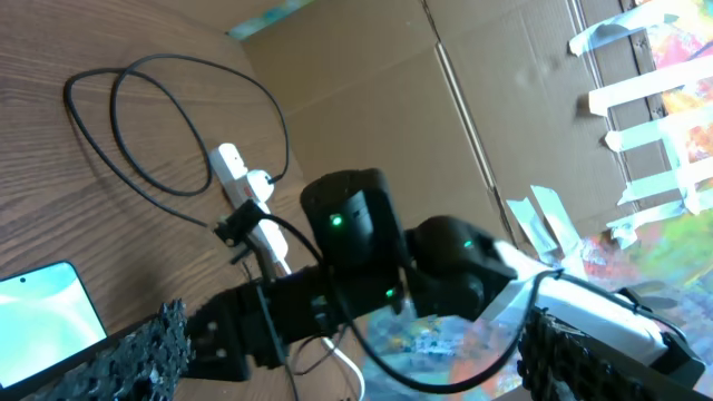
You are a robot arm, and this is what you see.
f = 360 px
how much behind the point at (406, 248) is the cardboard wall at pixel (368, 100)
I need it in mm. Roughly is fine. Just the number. 617
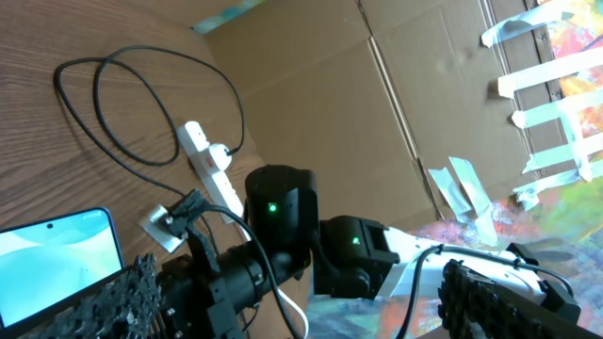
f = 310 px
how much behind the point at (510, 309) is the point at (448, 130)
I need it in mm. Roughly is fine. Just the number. 821
